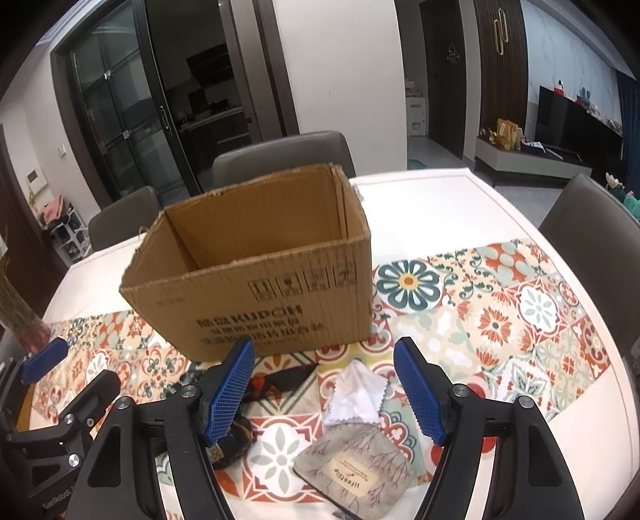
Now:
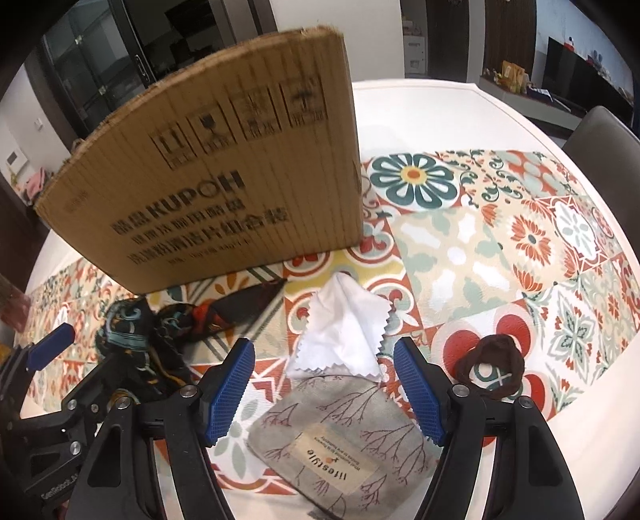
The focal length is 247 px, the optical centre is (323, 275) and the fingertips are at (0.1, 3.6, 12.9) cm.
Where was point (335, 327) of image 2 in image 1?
[353, 395]
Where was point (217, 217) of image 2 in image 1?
[279, 326]
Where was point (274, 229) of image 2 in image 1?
[314, 333]
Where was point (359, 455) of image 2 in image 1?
[367, 471]
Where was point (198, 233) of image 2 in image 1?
[263, 333]
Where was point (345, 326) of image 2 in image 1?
[359, 394]
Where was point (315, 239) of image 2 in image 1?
[339, 337]
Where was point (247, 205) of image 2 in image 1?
[301, 321]
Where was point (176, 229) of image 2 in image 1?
[247, 329]
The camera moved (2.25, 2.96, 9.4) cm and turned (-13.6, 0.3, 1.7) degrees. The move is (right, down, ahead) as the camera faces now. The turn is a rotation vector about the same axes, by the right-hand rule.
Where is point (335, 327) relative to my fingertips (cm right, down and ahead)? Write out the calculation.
Same point in image 1: (353, 395)
Lens distortion: too large to triangulate
Depth by eye ≈ 13.9 cm
Right of the camera = (x - centre x) × depth / focal length = (335 - 323) × 13.9 / 247 = 0.7 cm
Down from the camera = (y - centre y) × depth / focal length = (327 - 275) × 13.9 / 247 = 2.9 cm
From the fingertips = (right, down, depth) - fingertips = (0.7, 2.9, 13.9) - (0.1, 3.6, 12.9) = (0.6, -0.7, 1.0) cm
Between the fingers? maybe
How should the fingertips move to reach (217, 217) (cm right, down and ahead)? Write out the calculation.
Same point in image 1: (279, 326)
Lens distortion: too large to triangulate
Depth by eye ≈ 13.7 cm
Right of the camera ≈ -6.5 cm
Down from the camera ≈ -3.5 cm
From the fingertips = (right, down, depth) - fingertips = (-6.5, -3.5, 13.7) - (0.1, 3.6, 12.9) = (-6.6, -7.1, 0.8) cm
Between the fingers? no
